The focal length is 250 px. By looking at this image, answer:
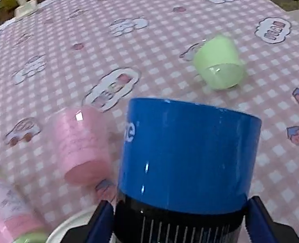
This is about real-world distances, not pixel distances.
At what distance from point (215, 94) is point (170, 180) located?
24.9 centimetres

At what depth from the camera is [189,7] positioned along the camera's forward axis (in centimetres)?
47.6

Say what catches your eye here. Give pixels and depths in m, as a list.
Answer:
- blue-and-black cup (184,209): 0.088 m

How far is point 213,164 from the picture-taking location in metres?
0.090

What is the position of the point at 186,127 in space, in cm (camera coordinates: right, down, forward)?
(1.3, 0.2, 9.0)

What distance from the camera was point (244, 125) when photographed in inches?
3.70

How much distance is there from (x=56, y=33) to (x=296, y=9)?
202.6 cm

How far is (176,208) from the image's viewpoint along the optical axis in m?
0.088

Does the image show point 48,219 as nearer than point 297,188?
No

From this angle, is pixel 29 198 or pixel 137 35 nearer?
pixel 29 198

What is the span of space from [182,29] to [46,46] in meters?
0.277

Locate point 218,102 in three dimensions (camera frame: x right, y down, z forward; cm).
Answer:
(8.6, -2.5, 31.0)

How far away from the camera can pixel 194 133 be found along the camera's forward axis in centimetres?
9.0

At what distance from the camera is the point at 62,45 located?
467mm

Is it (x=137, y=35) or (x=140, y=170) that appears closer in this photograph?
(x=140, y=170)

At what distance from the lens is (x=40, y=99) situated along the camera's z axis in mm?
377

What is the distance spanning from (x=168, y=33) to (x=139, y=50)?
6.6 centimetres

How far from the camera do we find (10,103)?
0.391 m
